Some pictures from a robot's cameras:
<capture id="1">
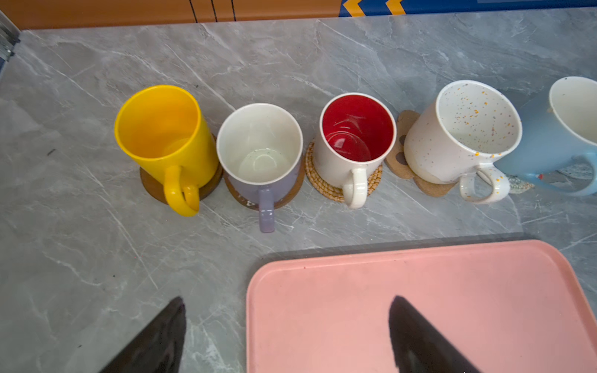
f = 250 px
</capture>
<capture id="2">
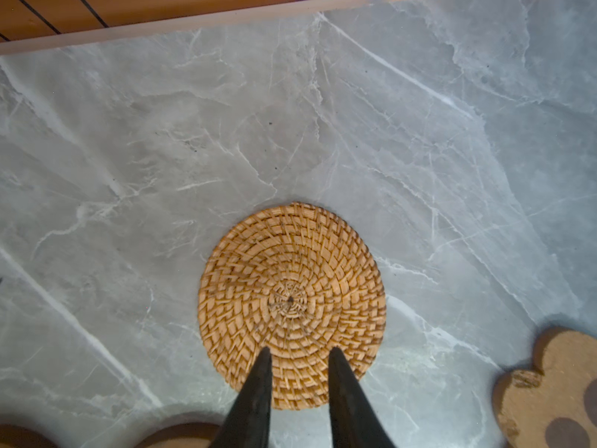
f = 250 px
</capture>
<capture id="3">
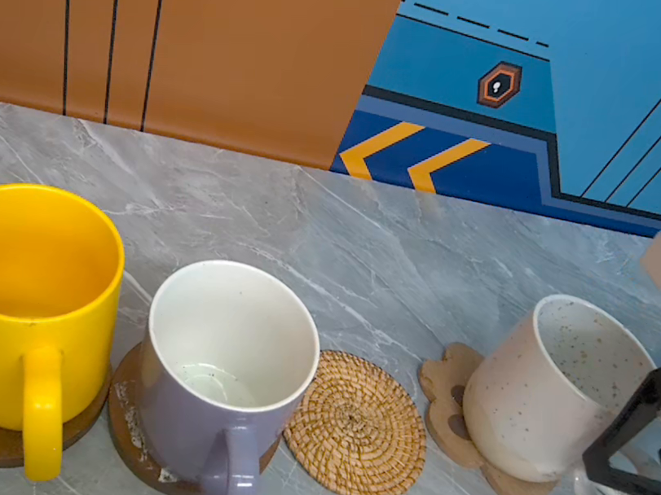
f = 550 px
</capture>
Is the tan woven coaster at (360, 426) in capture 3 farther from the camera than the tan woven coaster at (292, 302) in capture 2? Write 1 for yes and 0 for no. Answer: 1
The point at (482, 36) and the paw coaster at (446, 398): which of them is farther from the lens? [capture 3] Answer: The point at (482, 36).
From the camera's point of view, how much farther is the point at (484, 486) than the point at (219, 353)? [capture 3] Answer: 2 inches.
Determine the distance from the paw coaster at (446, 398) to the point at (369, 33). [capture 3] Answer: 12 inches.
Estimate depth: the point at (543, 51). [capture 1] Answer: 18 inches.
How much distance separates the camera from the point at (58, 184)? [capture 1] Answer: 13 inches.
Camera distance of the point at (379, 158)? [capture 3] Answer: 25 inches.
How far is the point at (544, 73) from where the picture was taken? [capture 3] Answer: 24 inches.
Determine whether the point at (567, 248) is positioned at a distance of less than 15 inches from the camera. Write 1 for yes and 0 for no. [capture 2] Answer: 1
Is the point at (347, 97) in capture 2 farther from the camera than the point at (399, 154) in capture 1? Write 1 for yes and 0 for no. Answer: 0
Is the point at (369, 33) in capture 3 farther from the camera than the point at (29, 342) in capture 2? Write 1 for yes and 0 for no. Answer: 1
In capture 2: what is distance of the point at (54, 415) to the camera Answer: 6 inches.
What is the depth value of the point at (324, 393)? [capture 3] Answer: 15 inches.
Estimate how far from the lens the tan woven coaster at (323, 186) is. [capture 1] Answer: 13 inches.
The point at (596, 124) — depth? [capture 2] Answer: 6 inches.
